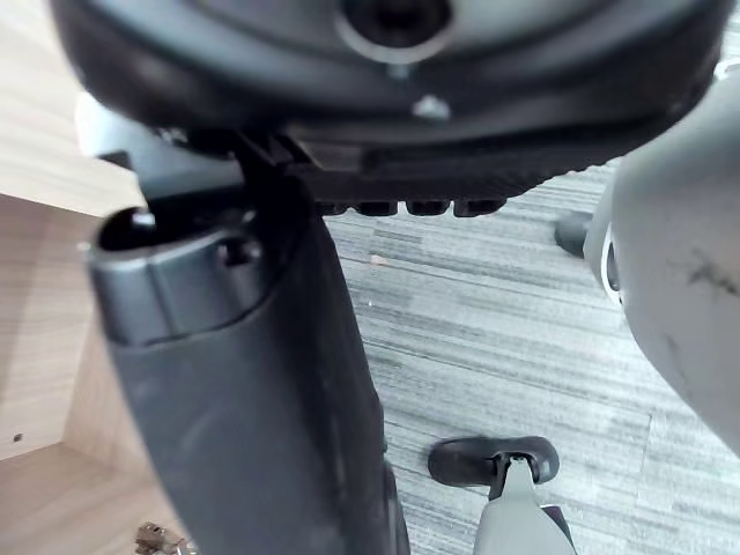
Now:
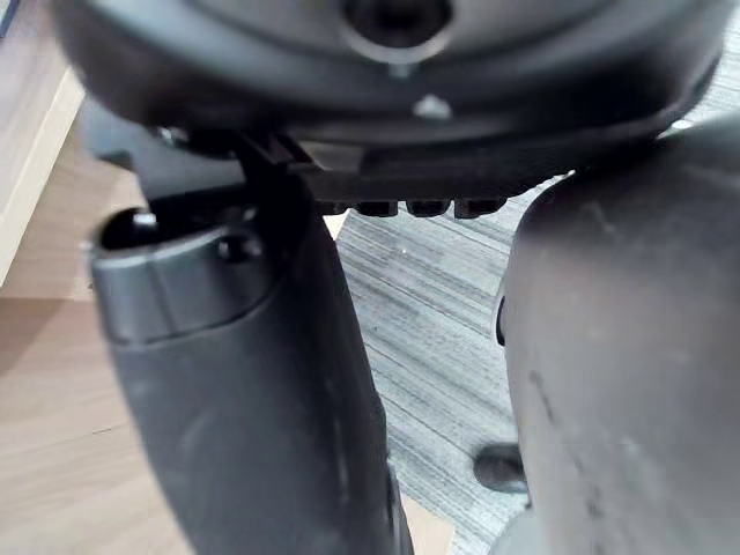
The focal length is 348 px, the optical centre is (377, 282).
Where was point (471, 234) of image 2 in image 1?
[433, 272]
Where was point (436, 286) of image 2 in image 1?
[413, 332]
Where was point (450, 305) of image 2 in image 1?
[432, 349]
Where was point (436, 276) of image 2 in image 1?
[411, 323]
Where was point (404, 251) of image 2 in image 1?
[371, 304]
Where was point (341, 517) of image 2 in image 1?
on the gripper
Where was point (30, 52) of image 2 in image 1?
out of view
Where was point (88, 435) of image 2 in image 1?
out of view
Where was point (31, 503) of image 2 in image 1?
out of view
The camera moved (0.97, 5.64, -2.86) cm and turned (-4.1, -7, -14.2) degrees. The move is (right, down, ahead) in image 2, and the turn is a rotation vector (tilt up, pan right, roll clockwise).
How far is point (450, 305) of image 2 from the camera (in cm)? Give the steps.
In image 1: (432, 349)
Lens distortion: small
With the camera's turn undone = (432, 349) rotated by (4.1, 7, 14.2) degrees = (460, 342)
Disparity in y = 342 - 305 = 37 px
Pixels from centre = 342 - 282 = 60 px
Depth = (focal length * move down - pixels from centre * move ahead) / disparity = (348 * 5.64 - 60 * (-2.86)) / 37 = (1962.72 - (-171.6)) / 37 = 2134.32 / 37 = 57.7 cm
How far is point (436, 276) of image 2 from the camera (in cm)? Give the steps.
In image 1: (411, 323)
Lens distortion: small
With the camera's turn undone = (411, 323) rotated by (4.1, 7, 14.2) degrees = (446, 311)
Disparity in y = 311 - 276 = 35 px
Pixels from centre = 311 - 282 = 29 px
Depth = (focal length * move down - pixels from centre * move ahead) / disparity = (348 * 5.64 - 29 * (-2.86)) / 35 = (1962.72 - (-82.94)) / 35 = 2045.66 / 35 = 58.4 cm
